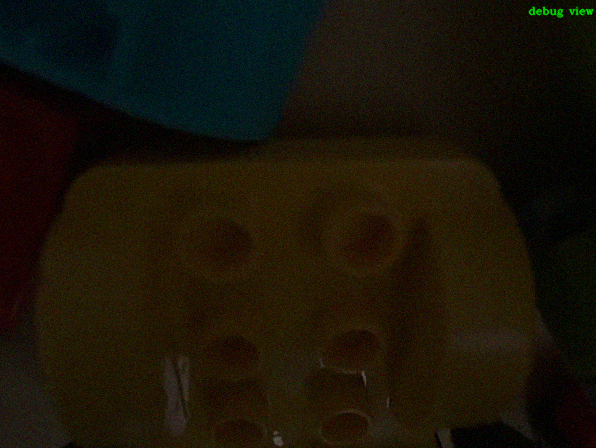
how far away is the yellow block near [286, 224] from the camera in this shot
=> about 5.6 centimeters
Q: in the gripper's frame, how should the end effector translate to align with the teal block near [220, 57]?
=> left 0.8 centimeters / up 7.3 centimeters
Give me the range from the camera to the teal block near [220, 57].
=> about 4.4 centimeters
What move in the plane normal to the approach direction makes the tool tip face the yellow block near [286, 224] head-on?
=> left 0.2 centimeters / up 5.4 centimeters
